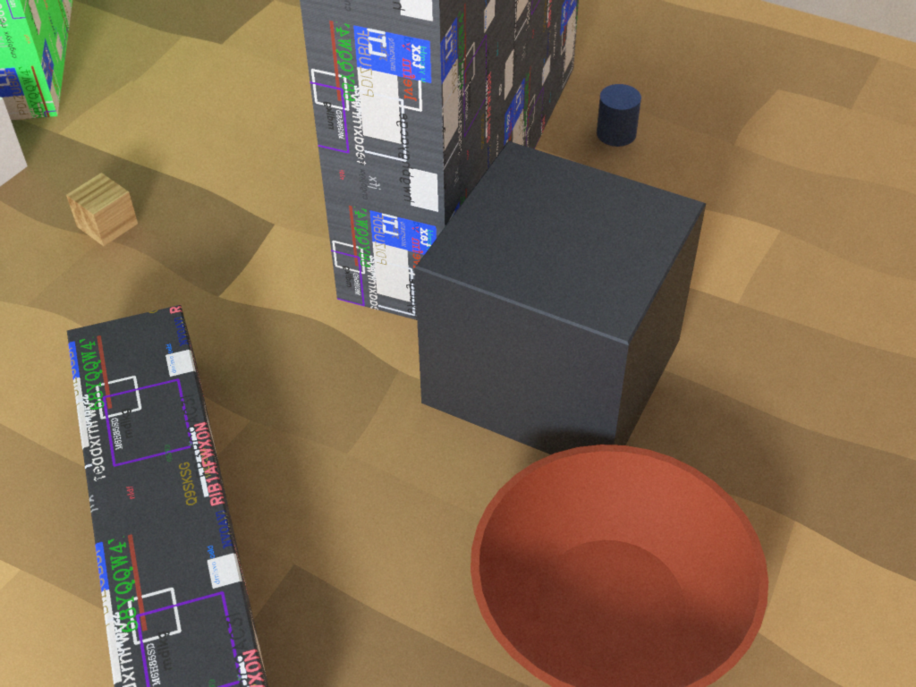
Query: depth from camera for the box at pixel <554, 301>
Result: 0.432 meters
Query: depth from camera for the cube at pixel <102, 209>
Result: 0.557 meters
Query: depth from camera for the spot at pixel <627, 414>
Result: 0.468 meters
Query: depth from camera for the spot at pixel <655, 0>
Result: 0.698 meters
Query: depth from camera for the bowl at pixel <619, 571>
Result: 0.448 meters
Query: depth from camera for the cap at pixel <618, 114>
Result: 0.598 meters
